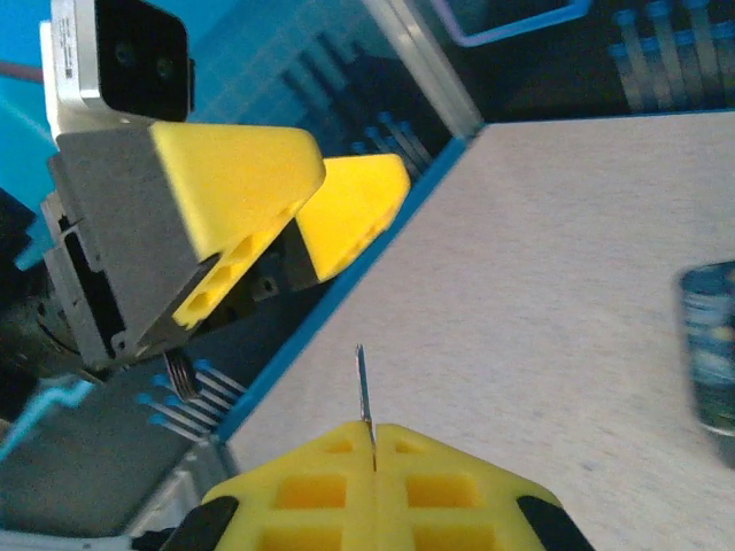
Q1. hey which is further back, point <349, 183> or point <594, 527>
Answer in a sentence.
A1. Comparing point <594, 527> and point <349, 183>, the more distant object is point <594, 527>.

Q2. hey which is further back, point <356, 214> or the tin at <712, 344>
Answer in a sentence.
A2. Comparing the tin at <712, 344> and point <356, 214>, the more distant object is the tin at <712, 344>.

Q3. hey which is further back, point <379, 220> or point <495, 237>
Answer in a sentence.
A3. Comparing point <495, 237> and point <379, 220>, the more distant object is point <495, 237>.

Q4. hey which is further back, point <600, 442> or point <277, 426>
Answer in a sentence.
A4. Comparing point <277, 426> and point <600, 442>, the more distant object is point <277, 426>.

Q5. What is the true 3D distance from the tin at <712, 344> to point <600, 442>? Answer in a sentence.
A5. The estimated distance from point <600, 442> to the tin at <712, 344> is 4.9 in.

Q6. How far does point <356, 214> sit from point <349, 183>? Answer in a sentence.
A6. The distance separating point <349, 183> and point <356, 214> is roughly 0.5 in.

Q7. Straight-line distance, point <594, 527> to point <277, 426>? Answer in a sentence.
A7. Measured in 3D, the distance from point <594, 527> to point <277, 426> is 17.3 in.

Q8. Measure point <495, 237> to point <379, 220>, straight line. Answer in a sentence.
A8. Measured in 3D, the distance from point <495, 237> to point <379, 220> is 18.0 in.

